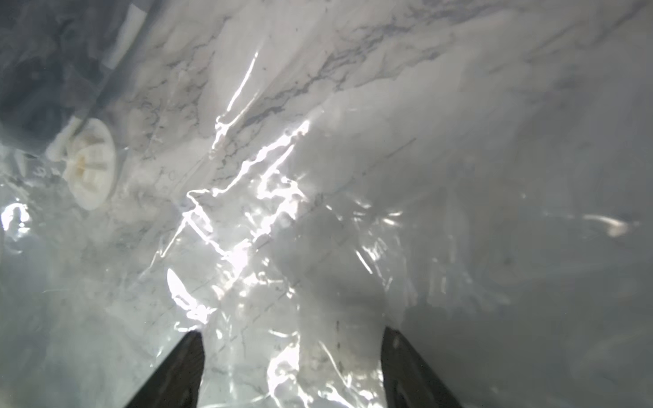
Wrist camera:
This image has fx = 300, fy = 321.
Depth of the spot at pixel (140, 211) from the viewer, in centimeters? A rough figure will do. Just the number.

16

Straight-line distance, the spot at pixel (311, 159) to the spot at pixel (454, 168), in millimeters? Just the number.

50

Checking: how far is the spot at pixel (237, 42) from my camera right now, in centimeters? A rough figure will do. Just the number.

13

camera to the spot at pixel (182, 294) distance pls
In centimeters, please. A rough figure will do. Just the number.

15

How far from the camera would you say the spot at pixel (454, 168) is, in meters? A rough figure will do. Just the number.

0.10

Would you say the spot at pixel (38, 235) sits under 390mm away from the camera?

yes

